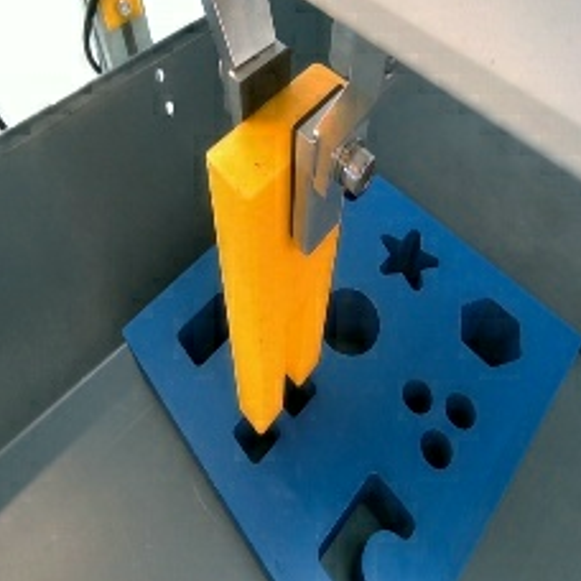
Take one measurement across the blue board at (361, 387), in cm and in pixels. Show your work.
Real size ≈ 22.7 cm
Edges: (234, 515), (486, 263)
Size in the image = √((486 - 234)² + (515 - 263)²) = 356 px
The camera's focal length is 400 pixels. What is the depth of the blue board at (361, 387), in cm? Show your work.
Depth = focal length × real size / size in the image = 400 × 22.7 / 356 = 25.5 cm
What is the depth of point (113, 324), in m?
0.330
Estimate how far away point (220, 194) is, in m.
0.131
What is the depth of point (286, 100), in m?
0.134
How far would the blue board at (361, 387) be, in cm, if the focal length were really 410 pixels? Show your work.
Depth = focal length × real size / size in the image = 410 × 22.7 / 356 = 26.1 cm
